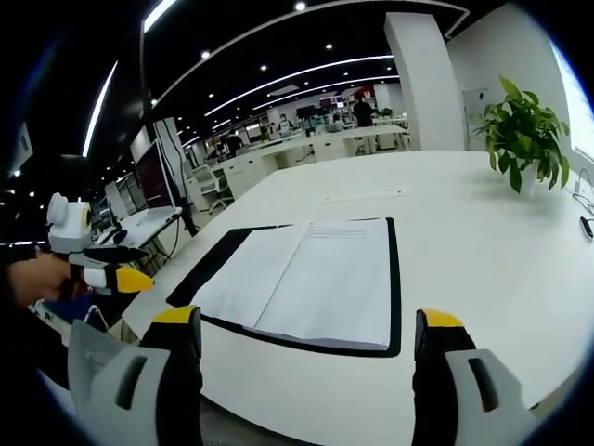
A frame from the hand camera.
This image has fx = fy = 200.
<question>What's the distance to the surface at (211, 95) from the camera position? No need to be exact.</question>
<answer>about 3.66 m</answer>
<question>What depth would a depth sensor at the camera report for the surface at (343, 231)? No need to be exact.</question>
<answer>about 0.42 m</answer>
<question>Looking at this photo, what's the depth of the surface at (285, 332)? No need to be exact.</question>
<answer>about 0.24 m</answer>
<question>Find the distance between the surface at (320, 355) and the surface at (367, 221). No need to be exact.</question>
<answer>about 0.31 m</answer>
